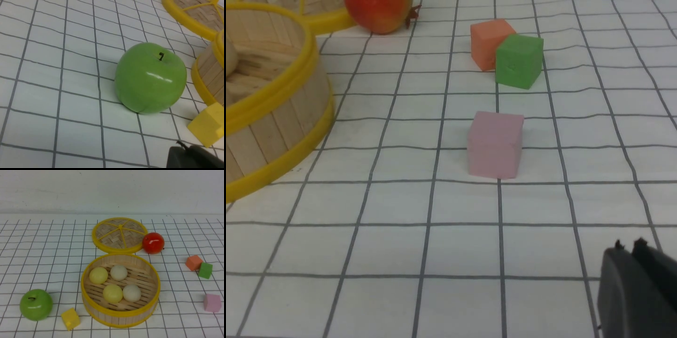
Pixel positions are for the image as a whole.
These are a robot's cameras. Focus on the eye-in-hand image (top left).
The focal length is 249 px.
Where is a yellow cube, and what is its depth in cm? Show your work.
Pixel: (212, 127)
Edge pixels: (200, 112), (223, 136)
Size in pixels = √((223 - 200)² + (136 - 112)²) = 33 px
True size ≈ 3.6 cm
Depth = focal length · true size / size in pixels = 249 · 3.6 / 33 = 27.2 cm
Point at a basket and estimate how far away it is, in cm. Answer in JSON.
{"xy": [216, 80], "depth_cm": 34.5}
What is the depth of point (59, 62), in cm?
30.8
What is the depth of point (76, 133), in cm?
24.4
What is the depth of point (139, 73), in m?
0.255
